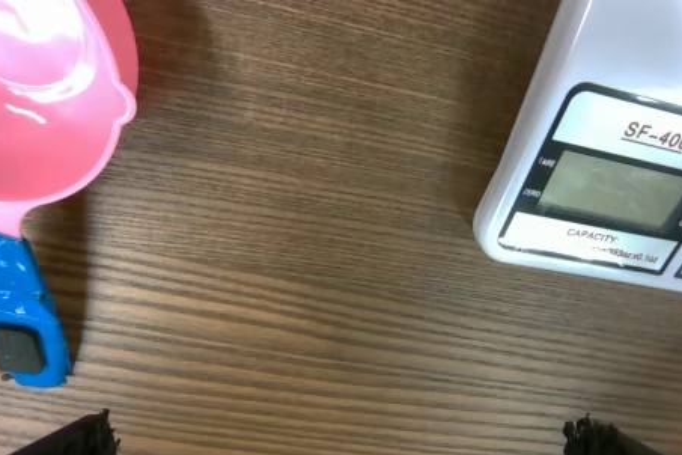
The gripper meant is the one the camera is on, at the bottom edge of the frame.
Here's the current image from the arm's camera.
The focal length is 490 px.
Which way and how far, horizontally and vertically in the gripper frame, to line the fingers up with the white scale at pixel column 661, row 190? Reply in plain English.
To line the gripper up with the white scale at pixel column 661, row 190 in its own frame, it should move 10.0 cm right and 2.7 cm up.
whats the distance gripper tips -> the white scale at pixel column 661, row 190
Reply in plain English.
The white scale at pixel column 661, row 190 lies roughly 13.2 cm from the fingertips.
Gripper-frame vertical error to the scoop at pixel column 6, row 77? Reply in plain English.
The TCP, moving up or down in the end effector's frame to center on the scoop at pixel column 6, row 77, needs to go 6.2 cm up.
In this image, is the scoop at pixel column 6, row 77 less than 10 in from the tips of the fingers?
Yes.
